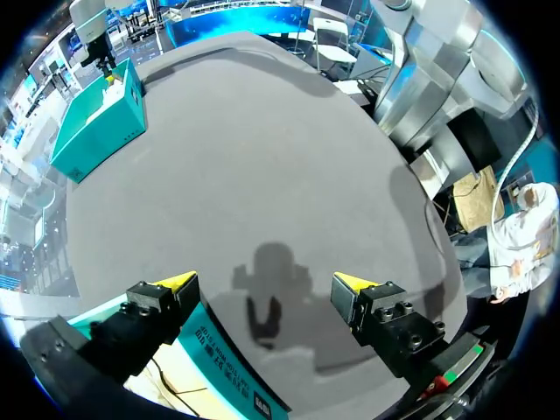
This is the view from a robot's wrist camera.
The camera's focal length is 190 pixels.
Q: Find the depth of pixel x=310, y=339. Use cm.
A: 27.6 cm.
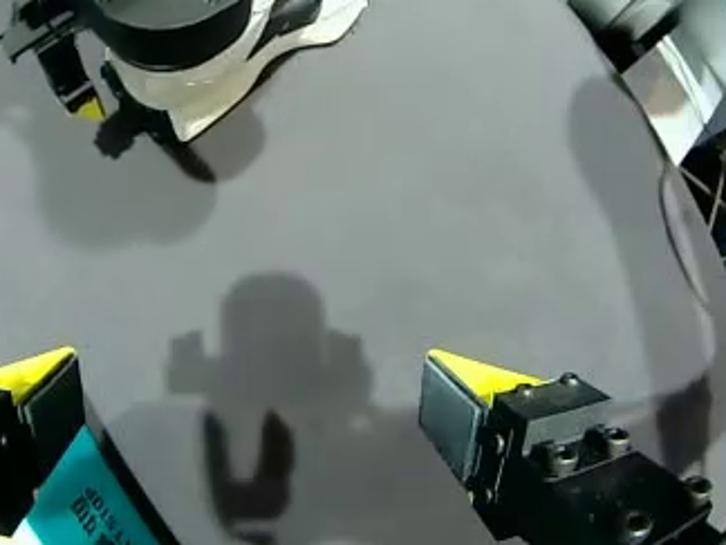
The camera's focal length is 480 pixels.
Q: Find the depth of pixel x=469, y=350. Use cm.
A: 35.9 cm.
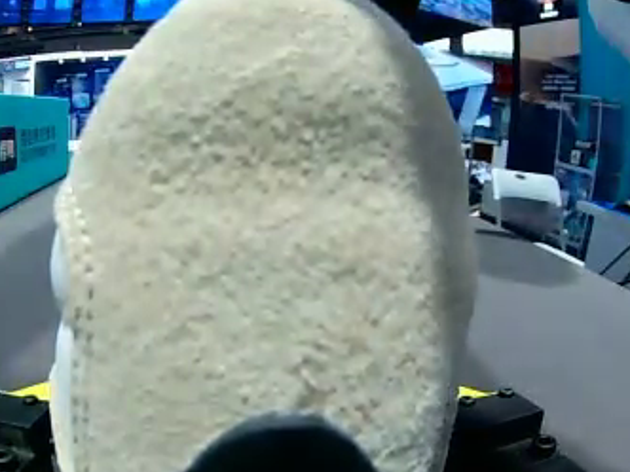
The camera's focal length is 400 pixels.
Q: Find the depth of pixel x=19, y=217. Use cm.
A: 35.1 cm.
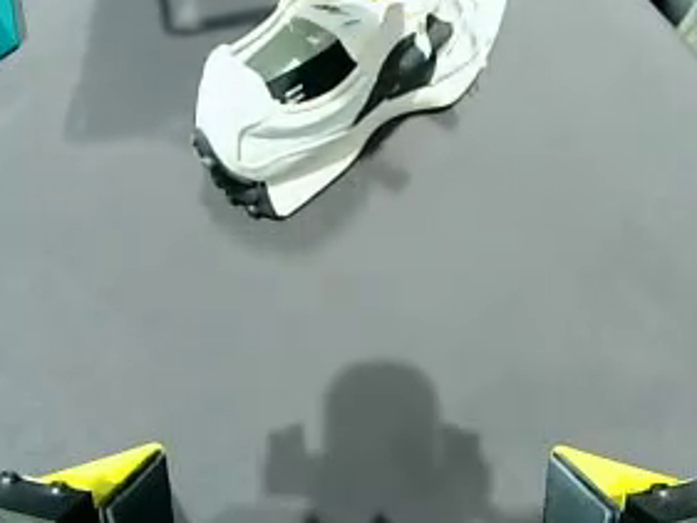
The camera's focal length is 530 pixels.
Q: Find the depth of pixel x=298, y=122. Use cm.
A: 30.3 cm.
